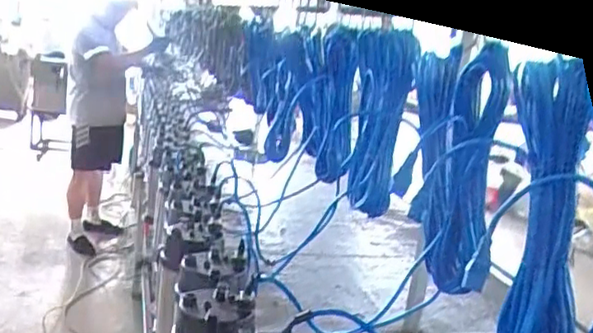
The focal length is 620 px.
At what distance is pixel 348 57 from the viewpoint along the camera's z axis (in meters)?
1.400

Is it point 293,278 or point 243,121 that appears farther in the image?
point 243,121

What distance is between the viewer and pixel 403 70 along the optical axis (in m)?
1.137

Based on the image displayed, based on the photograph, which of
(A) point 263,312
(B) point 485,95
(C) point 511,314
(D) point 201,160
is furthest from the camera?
(D) point 201,160

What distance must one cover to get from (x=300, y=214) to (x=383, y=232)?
36.2 centimetres

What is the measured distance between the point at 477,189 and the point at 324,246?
1076 mm

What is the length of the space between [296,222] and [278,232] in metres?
0.066

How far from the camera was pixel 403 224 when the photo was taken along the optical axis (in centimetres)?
215.8

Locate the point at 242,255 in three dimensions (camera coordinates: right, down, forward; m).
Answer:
(-0.092, 0.151, 1.055)

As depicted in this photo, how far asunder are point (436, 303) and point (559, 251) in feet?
2.749

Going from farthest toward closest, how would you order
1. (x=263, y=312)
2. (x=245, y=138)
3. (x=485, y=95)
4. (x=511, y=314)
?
(x=245, y=138)
(x=263, y=312)
(x=485, y=95)
(x=511, y=314)

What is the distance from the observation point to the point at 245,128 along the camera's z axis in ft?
9.498

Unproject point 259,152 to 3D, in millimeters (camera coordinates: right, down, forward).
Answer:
(-150, -54, 2480)

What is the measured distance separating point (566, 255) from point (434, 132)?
269mm

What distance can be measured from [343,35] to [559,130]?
88.0 cm

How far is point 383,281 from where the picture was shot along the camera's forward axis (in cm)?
160.7

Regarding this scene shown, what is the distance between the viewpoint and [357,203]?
119.5 cm

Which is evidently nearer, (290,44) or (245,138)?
(290,44)

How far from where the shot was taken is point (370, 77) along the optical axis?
1.243 meters

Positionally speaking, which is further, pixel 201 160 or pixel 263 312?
pixel 201 160

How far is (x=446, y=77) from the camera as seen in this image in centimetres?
90.9

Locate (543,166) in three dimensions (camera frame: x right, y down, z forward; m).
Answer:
(0.277, 0.000, 0.694)

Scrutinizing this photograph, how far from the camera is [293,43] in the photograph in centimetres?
157.1
